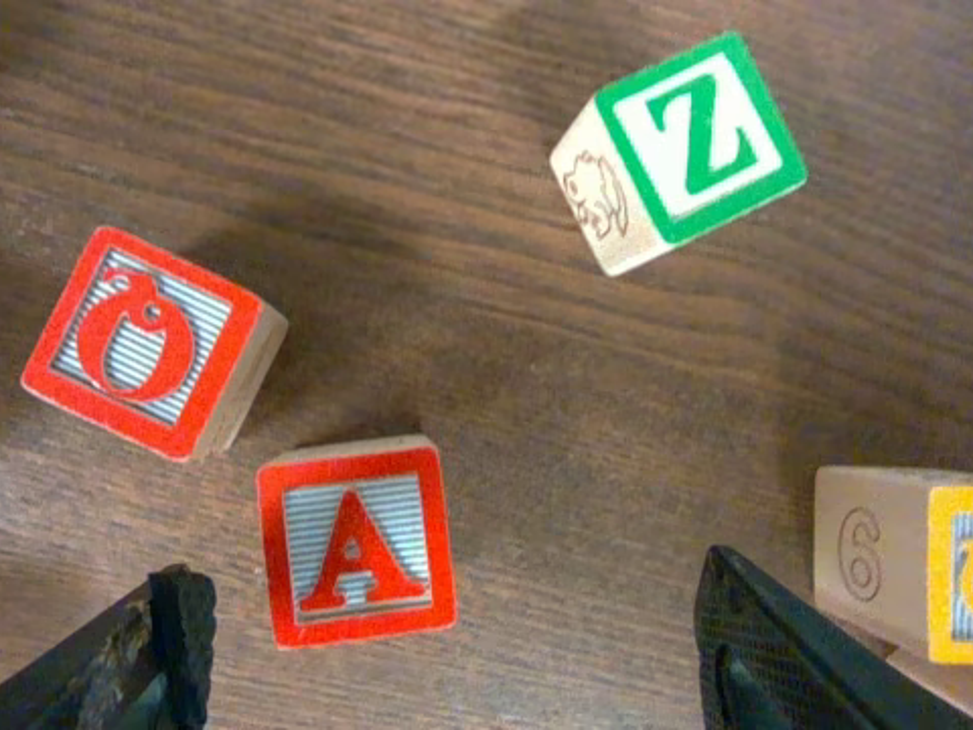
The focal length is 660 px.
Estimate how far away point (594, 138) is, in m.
0.12
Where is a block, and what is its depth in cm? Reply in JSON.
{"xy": [678, 155], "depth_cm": 11.7}
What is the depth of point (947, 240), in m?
0.15
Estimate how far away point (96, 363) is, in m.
0.11
